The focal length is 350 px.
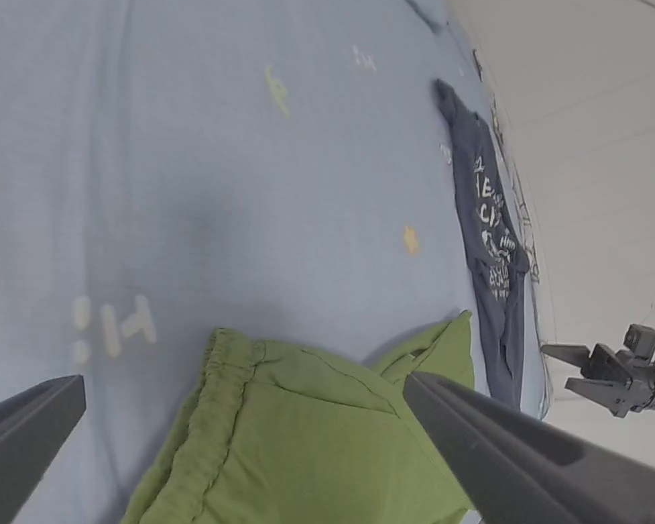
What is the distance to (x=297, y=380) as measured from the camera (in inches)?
7.97

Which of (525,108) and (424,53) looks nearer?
(424,53)

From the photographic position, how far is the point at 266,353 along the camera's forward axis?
195 millimetres

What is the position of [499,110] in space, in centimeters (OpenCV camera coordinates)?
(52.9, -42.7, 95.6)

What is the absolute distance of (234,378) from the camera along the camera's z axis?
0.586 ft

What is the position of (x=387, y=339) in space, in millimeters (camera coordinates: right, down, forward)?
(59, 74, 339)

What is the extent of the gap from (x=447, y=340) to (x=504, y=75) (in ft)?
3.045

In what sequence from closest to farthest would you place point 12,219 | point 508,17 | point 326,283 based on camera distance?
point 12,219, point 326,283, point 508,17

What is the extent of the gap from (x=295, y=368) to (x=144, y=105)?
187mm

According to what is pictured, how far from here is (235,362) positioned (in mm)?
183

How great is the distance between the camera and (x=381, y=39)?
0.481m

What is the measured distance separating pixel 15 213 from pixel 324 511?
9.48 inches

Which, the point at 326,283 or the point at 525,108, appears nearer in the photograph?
the point at 326,283

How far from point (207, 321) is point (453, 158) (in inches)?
20.56

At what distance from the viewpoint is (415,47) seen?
596 mm

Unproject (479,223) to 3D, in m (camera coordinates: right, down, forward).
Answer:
(0.258, -0.060, 0.582)

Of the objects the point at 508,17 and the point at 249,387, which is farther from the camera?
the point at 508,17

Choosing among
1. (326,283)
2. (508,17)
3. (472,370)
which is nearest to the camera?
(326,283)

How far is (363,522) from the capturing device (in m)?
0.212

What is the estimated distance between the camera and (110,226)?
0.524ft

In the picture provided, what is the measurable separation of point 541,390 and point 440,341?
2.123ft

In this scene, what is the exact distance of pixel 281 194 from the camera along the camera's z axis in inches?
10.27

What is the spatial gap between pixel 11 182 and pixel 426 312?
40.2cm
